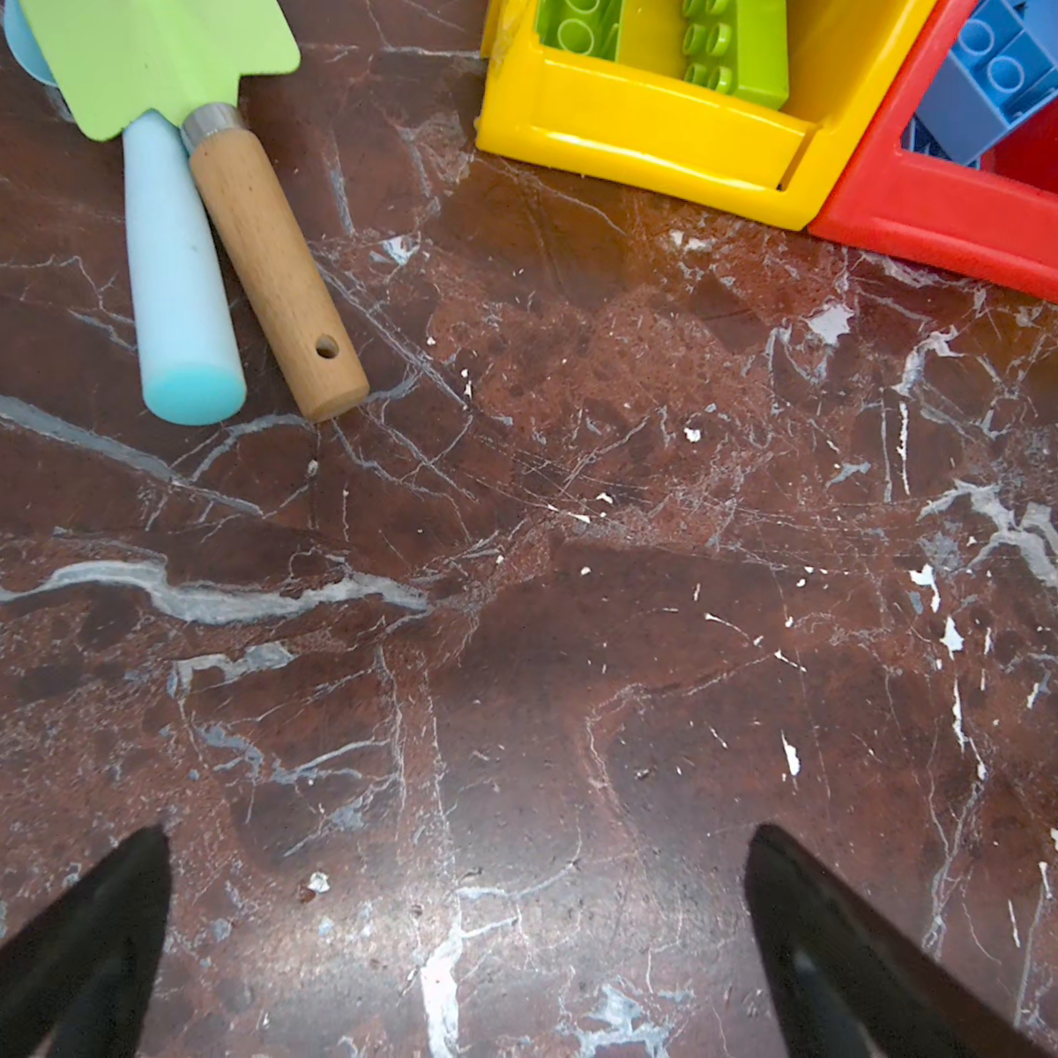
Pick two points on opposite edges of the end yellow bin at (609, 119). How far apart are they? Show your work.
Physical size ≈ 12.1 cm
Edges: (481, 114), (873, 114)
Apparent size = 873 − 481 = 392 px
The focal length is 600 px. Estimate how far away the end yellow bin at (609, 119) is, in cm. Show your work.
Depth = focal length × physical size ÷ apparent size = 600 × 12.1 ÷ 392 = 18.5 cm
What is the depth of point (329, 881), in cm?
18.1
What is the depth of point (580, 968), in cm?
19.1
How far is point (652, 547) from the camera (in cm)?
21.3
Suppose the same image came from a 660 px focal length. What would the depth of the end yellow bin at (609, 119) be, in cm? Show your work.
Depth = focal length × physical size ÷ apparent size = 660 × 12.1 ÷ 392 = 20.4 cm
